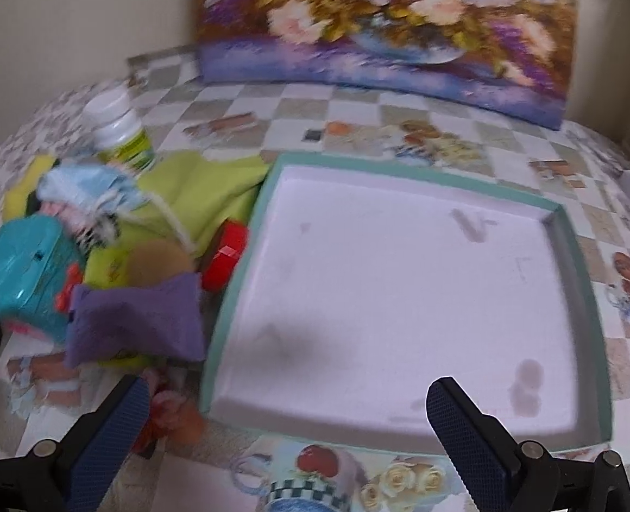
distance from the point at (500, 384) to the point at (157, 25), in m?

~0.735 metres.

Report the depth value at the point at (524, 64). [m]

~0.372 metres.

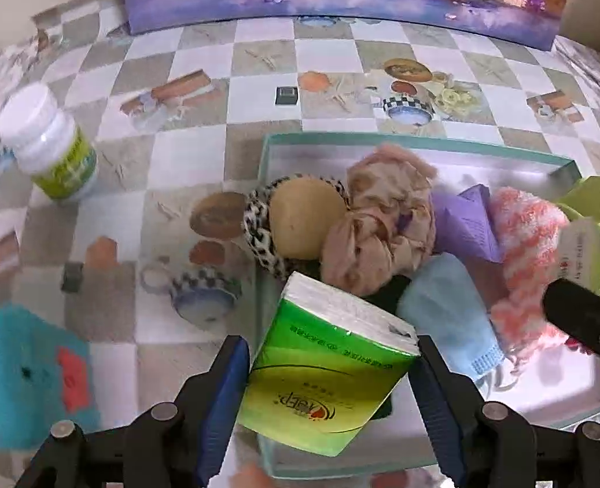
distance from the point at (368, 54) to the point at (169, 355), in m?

~0.342 metres.

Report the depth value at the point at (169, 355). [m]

~0.222 metres.

